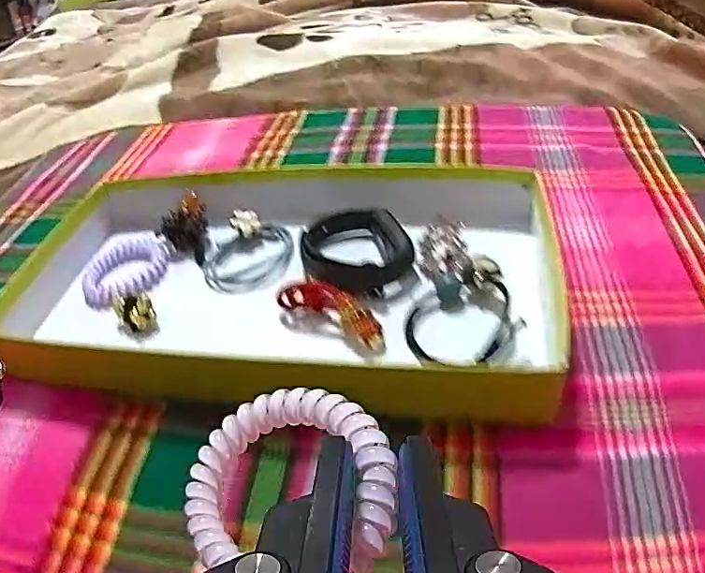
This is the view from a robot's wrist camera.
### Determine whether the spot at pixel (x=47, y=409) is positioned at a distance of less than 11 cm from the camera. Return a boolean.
false

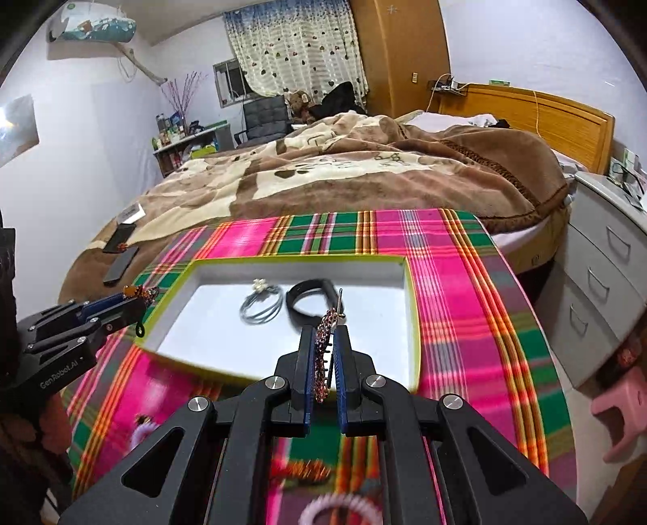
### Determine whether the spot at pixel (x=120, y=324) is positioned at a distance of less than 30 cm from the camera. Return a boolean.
true

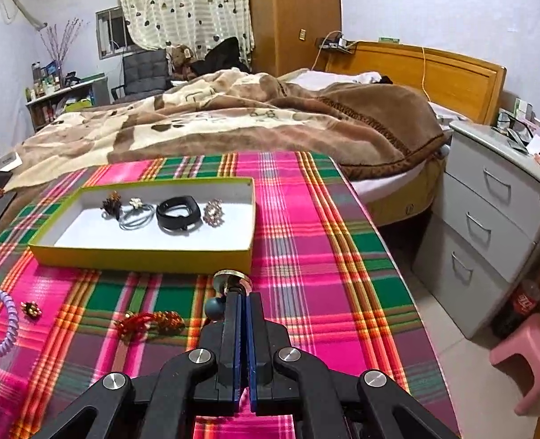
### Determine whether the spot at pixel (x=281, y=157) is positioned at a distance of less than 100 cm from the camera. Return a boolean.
true

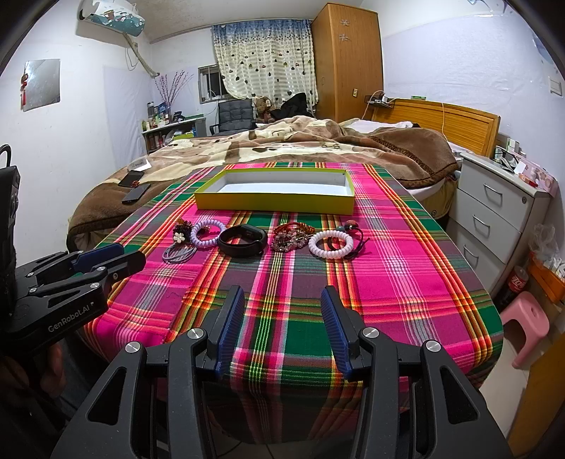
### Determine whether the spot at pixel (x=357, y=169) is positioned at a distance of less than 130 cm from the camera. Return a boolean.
true

